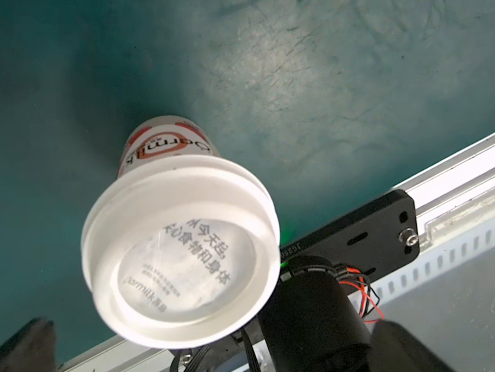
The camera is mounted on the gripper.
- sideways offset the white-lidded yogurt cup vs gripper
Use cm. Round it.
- Left 1 cm.
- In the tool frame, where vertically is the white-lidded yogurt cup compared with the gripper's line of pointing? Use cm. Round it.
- Up 3 cm.
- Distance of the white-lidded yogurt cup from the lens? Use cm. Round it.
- 10 cm.
